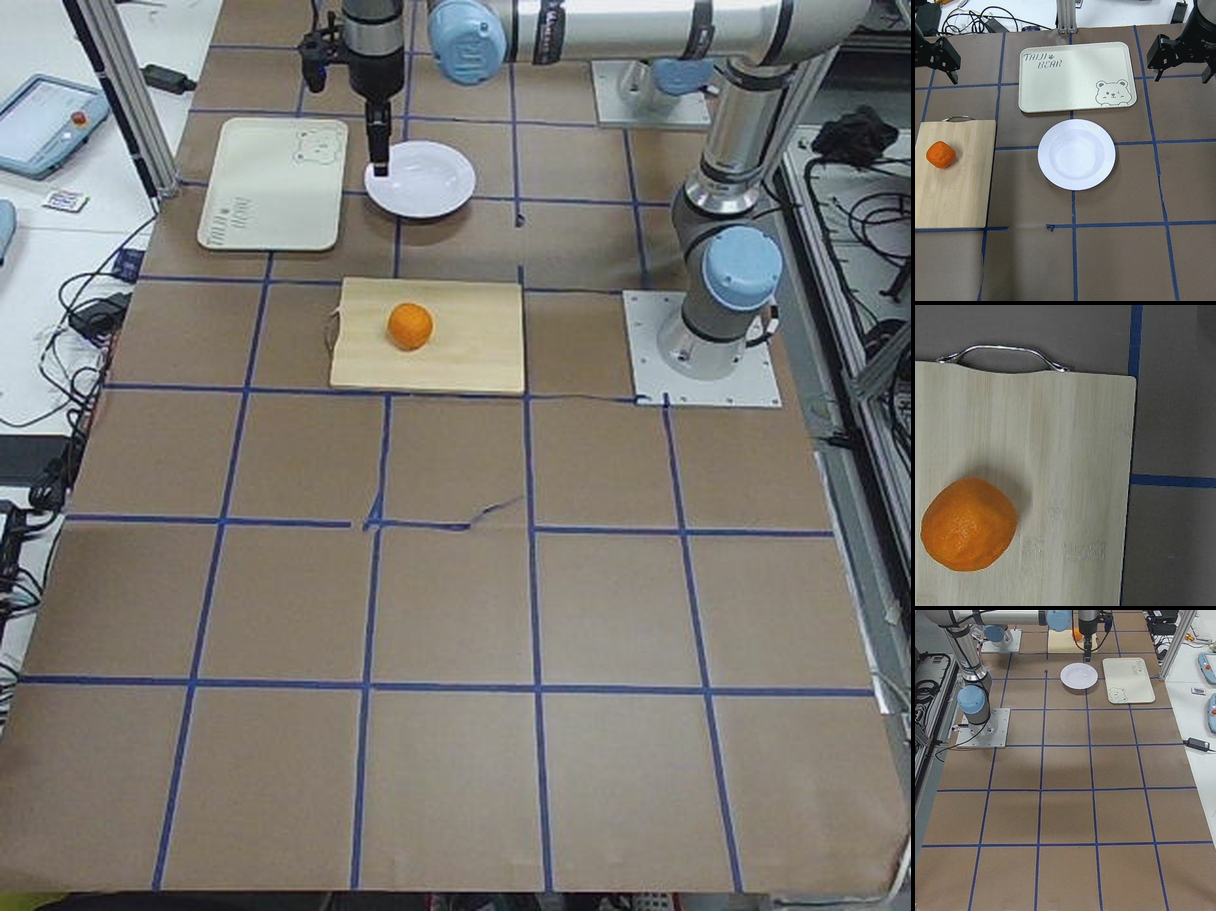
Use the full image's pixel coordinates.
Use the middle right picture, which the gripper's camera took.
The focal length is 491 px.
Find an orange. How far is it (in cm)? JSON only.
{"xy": [970, 523], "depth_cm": 38.6}
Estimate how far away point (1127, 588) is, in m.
0.48
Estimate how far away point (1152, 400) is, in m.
0.45
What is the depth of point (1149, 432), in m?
0.46
